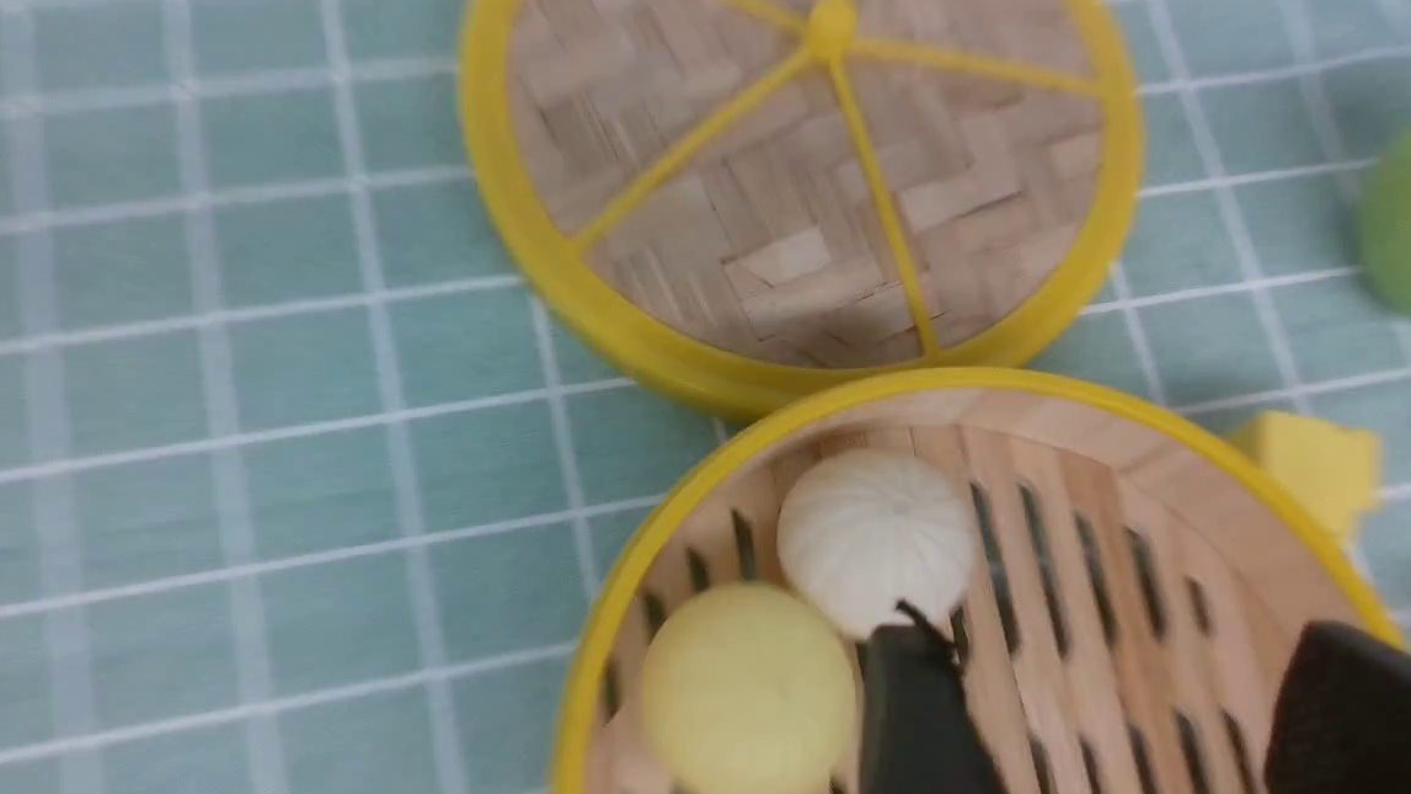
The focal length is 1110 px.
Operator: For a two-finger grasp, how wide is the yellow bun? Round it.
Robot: 6 cm
